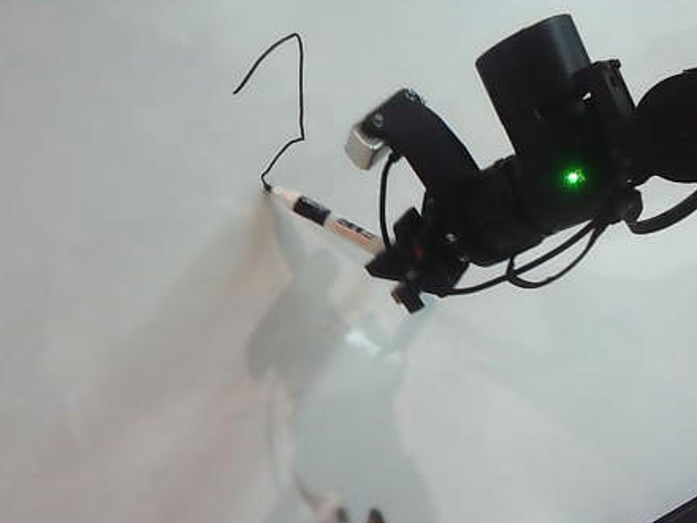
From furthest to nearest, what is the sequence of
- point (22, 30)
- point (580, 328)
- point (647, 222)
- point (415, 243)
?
point (580, 328) → point (22, 30) → point (415, 243) → point (647, 222)

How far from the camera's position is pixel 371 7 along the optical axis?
1.909 ft

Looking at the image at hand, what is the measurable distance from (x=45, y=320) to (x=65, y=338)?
0.018m

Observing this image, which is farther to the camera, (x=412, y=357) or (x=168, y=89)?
(x=412, y=357)

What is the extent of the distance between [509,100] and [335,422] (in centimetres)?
32.6

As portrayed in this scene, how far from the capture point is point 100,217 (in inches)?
20.70

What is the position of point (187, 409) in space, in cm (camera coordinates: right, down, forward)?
(-12.1, 11.2, 56.4)

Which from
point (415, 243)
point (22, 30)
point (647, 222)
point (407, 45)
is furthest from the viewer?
point (407, 45)

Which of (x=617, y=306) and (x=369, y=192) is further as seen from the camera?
(x=617, y=306)

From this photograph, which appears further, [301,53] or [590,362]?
[590,362]

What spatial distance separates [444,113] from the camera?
2.028 ft

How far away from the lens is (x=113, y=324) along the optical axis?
0.537m

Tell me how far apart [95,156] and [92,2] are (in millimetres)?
103

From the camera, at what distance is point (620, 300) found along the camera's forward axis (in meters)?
0.723

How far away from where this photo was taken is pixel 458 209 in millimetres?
453

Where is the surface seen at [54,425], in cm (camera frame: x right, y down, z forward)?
(-20.3, 11.4, 53.0)

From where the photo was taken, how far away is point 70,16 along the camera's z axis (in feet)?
1.653

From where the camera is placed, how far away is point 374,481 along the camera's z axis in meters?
0.634

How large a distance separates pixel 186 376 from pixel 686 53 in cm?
58.4

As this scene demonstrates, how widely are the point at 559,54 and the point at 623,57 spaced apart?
1.150ft

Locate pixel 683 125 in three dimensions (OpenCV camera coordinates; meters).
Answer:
(0.176, -0.072, 0.363)

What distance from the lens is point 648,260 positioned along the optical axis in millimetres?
732

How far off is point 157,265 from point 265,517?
0.223 meters
